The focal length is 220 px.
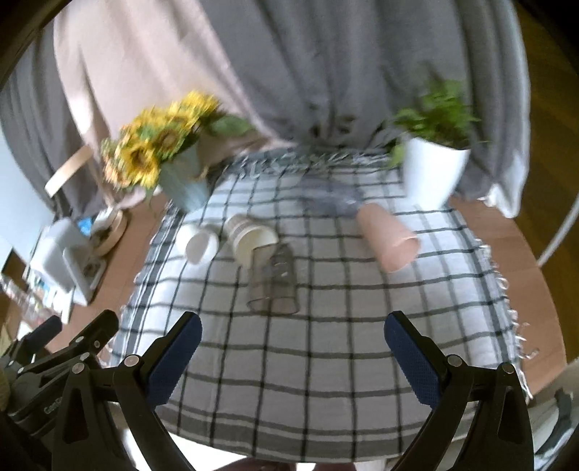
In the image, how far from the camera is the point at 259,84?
1.284 feet

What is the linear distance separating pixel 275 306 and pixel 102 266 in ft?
1.618

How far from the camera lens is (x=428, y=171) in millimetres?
330

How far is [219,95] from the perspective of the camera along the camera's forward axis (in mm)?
399

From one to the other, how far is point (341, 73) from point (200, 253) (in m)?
0.454

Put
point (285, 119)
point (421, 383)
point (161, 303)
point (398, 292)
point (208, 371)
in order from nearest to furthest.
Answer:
point (421, 383) < point (208, 371) < point (398, 292) < point (161, 303) < point (285, 119)

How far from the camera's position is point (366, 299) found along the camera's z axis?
0.301m

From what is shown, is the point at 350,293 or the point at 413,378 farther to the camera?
the point at 350,293

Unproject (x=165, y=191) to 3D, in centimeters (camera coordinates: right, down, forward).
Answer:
(-28.9, -13.0, 43.4)

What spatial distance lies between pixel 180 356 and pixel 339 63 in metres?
0.511

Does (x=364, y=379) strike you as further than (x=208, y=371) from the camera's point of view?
No

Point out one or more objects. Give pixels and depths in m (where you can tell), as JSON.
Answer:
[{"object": "clear cup", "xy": [273, 283]}, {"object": "paper cup", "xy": [251, 240], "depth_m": 0.327}]

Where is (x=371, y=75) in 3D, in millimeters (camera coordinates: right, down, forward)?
(154, -341, 319)

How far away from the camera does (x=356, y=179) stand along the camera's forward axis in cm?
48.6

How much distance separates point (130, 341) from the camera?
0.296m

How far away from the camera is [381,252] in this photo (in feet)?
0.968

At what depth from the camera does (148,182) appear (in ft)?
1.095

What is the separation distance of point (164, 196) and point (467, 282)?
30.70 inches
